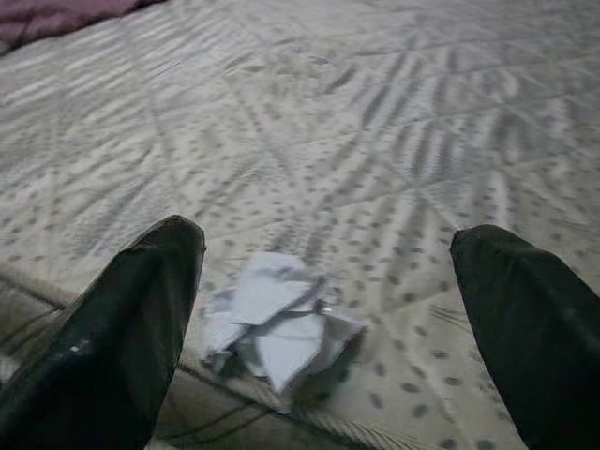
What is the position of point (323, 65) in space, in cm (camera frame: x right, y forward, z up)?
(3.4, 53.6, 22.3)

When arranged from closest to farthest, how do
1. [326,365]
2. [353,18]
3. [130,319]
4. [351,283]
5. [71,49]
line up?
[130,319]
[326,365]
[351,283]
[71,49]
[353,18]

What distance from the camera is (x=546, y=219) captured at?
0.31 meters

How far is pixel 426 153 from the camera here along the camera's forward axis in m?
0.38

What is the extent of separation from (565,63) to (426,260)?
48.9 cm

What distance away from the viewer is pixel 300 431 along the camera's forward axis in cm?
19.8

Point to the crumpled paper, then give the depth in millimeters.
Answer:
[277, 323], 194 millimeters

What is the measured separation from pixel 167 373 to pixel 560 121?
0.50 m

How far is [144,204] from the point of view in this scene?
318mm

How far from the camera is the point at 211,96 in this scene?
46.8cm

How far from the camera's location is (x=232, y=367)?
8.28 inches

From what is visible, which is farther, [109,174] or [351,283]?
[109,174]

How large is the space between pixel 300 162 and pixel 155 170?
135 mm

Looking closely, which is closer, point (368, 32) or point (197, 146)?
point (197, 146)

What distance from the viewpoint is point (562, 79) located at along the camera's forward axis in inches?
20.29

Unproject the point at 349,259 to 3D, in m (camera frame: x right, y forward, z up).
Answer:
(0.035, 0.274, -0.026)

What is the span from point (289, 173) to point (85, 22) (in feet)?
1.88

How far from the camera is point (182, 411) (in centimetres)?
21.9
